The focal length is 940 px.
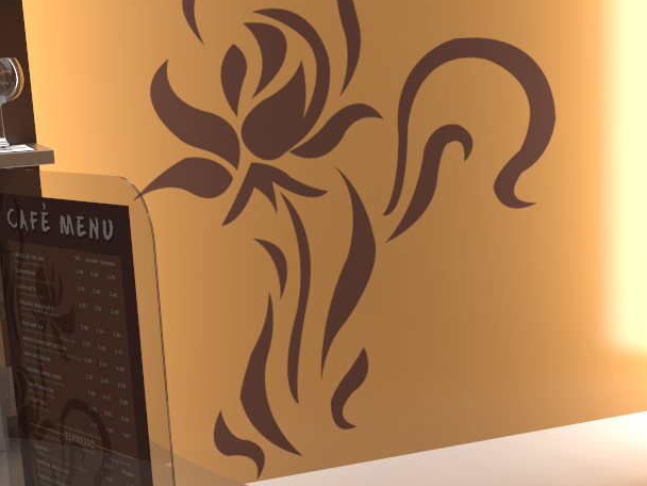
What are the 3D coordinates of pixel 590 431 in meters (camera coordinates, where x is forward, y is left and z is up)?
(3.94, -1.13, -0.80)

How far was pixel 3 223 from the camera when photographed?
3.03 ft

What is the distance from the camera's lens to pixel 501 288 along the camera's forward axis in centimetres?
383

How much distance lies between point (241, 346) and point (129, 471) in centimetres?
274

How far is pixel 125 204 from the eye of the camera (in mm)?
797

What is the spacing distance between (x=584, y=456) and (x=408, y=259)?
1057 mm

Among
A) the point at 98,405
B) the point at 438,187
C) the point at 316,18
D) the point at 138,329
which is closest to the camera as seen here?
the point at 138,329

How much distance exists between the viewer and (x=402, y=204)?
3656mm

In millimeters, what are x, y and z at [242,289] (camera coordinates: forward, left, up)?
(3557, 300, -171)

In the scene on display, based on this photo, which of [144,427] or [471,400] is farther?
[471,400]

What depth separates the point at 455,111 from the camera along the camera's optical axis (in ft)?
12.0

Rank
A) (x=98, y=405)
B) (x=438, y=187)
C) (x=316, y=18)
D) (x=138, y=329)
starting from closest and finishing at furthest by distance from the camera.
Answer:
1. (x=138, y=329)
2. (x=98, y=405)
3. (x=316, y=18)
4. (x=438, y=187)

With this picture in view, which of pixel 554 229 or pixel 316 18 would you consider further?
pixel 554 229

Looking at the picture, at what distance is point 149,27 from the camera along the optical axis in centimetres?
331

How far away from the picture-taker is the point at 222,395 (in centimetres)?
361

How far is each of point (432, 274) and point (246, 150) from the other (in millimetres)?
891

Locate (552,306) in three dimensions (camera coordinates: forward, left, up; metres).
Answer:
(3.90, -0.96, -0.27)

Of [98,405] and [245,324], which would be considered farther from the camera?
[245,324]

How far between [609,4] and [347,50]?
1.12 meters

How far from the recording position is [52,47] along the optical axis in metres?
3.25

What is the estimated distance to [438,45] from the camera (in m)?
3.58

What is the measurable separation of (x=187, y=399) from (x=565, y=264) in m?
1.62

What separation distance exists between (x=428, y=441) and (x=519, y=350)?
53 centimetres
